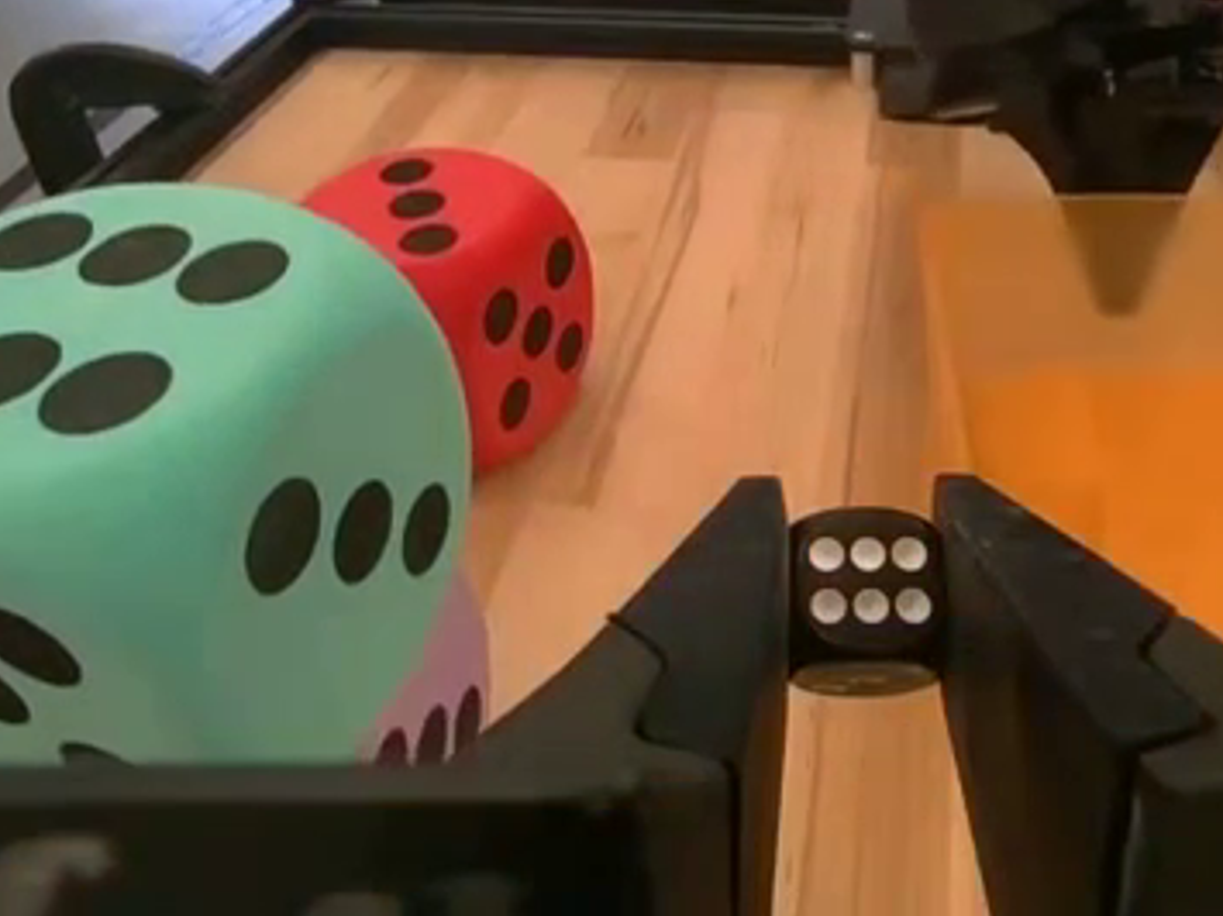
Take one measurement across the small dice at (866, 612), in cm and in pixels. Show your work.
True size ≈ 1.6 cm
Edges: (866, 507), (866, 693)
Size in the image = 693 - 507 = 186 px
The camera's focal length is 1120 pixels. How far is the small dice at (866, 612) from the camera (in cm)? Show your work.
Depth = focal length × true size / size in the image = 1120 × 1.6 / 186 = 9.6 cm
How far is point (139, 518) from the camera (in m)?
0.142
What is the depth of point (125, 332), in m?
0.160
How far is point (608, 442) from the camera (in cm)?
37.2
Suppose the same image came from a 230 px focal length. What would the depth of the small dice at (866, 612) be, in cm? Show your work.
Depth = focal length × true size / size in the image = 230 × 1.6 / 186 = 2.0 cm
